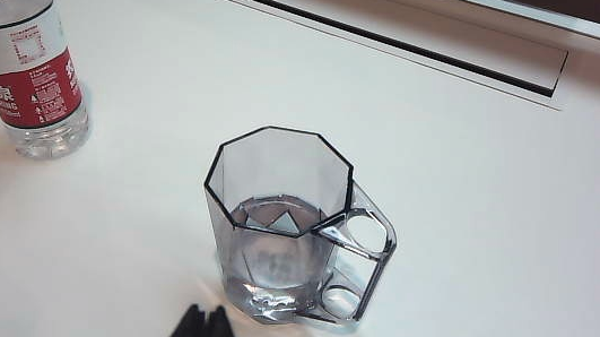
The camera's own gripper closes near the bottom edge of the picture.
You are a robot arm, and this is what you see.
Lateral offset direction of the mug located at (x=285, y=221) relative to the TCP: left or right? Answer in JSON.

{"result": "right"}

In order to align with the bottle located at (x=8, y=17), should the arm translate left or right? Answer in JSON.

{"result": "left"}

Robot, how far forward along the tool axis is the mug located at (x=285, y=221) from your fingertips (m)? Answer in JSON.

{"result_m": 0.184}

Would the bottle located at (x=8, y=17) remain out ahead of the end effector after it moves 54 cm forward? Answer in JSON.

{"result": false}

